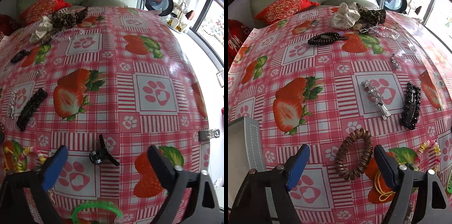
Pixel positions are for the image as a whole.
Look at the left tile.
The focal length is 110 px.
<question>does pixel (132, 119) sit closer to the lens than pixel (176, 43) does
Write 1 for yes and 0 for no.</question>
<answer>1</answer>
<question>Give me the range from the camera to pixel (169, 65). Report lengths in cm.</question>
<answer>18 cm</answer>
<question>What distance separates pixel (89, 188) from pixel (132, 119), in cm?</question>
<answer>11 cm</answer>
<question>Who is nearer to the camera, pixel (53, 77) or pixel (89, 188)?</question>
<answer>pixel (89, 188)</answer>
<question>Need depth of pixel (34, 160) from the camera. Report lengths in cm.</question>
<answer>12 cm</answer>
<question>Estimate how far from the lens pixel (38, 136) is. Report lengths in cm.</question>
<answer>13 cm</answer>
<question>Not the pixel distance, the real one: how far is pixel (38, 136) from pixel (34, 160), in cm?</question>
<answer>4 cm</answer>
